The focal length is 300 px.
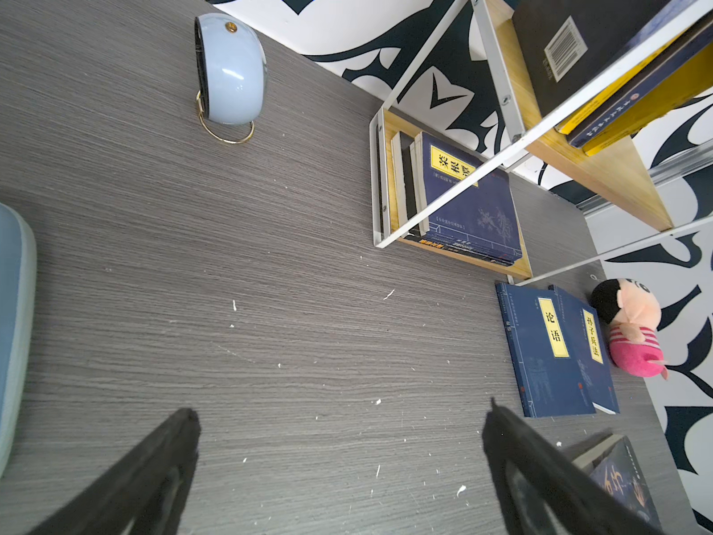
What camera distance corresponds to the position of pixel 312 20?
0.431 m

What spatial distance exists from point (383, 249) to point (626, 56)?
0.883ft

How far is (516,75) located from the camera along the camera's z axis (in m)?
0.257

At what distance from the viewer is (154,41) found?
31.2 cm

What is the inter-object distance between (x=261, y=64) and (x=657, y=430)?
907 mm

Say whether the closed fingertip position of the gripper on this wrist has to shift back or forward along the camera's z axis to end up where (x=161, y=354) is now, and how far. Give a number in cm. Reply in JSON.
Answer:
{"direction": "forward", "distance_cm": 13.7}

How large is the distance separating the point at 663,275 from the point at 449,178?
69.5 centimetres

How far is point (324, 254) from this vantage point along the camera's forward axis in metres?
0.346

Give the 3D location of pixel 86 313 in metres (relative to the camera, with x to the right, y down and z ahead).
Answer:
(-0.203, 0.032, 0.214)

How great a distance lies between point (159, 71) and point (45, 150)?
14.0 cm

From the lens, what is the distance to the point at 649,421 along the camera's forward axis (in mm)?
635

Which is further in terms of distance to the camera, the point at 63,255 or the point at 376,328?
the point at 376,328

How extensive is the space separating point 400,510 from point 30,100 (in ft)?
1.578

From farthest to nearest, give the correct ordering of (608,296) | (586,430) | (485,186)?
1. (608,296)
2. (586,430)
3. (485,186)

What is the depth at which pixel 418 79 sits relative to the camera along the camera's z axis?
524mm

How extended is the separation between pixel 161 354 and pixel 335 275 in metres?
0.184

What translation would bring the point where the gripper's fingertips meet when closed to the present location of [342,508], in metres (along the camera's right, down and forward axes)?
(-0.007, 0.152, 0.175)

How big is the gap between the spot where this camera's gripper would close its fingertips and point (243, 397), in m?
0.192

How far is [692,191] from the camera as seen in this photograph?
72.5 centimetres

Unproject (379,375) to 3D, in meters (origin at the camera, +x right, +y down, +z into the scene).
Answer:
(0.025, 0.111, 0.336)

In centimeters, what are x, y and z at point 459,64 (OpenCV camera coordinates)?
(17.4, -32.5, 50.9)

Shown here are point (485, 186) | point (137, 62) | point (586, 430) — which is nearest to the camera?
point (137, 62)

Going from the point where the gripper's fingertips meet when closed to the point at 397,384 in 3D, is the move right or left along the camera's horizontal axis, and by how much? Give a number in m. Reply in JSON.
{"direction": "right", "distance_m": 0.051}

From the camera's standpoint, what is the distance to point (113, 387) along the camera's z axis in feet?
0.691

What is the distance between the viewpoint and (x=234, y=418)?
0.247 meters

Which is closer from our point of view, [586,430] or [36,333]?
[36,333]

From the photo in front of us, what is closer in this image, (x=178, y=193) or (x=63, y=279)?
(x=63, y=279)
